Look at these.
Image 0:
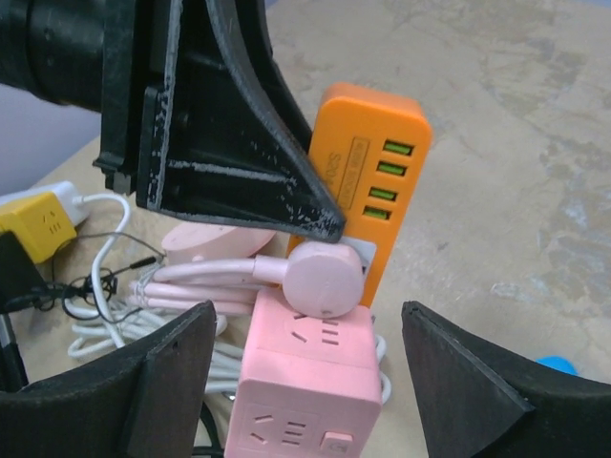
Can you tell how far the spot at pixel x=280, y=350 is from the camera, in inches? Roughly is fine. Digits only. 7
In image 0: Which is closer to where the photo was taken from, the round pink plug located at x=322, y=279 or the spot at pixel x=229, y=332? round pink plug located at x=322, y=279
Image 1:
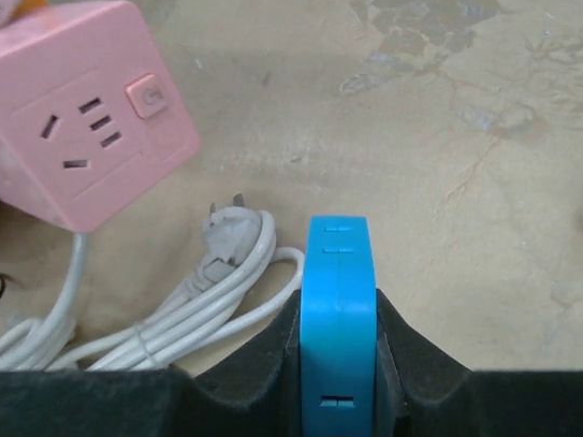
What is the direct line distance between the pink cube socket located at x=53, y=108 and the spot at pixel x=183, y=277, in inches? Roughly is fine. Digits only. 7
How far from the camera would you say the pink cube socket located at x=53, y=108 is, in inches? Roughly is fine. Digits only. 6
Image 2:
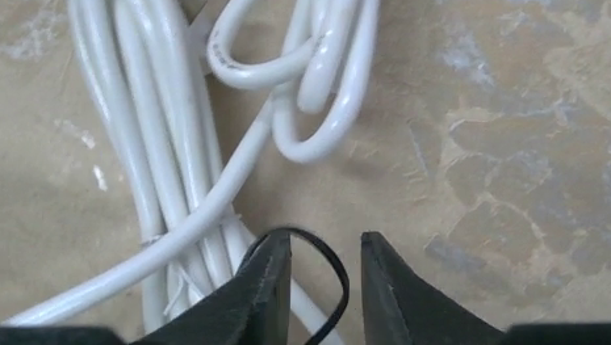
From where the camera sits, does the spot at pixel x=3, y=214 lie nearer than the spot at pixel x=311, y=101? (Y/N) N.
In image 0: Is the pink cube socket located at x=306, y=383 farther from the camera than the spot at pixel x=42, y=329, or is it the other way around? spot at pixel x=42, y=329
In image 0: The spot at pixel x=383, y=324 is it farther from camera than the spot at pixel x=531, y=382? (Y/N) Y.
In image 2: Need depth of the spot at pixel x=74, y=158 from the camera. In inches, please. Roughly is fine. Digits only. 8
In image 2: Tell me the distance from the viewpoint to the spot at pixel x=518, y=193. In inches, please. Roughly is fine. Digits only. 8
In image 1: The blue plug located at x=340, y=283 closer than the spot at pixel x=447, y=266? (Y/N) Y.
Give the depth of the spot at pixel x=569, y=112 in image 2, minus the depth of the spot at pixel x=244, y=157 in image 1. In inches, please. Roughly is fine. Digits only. -4
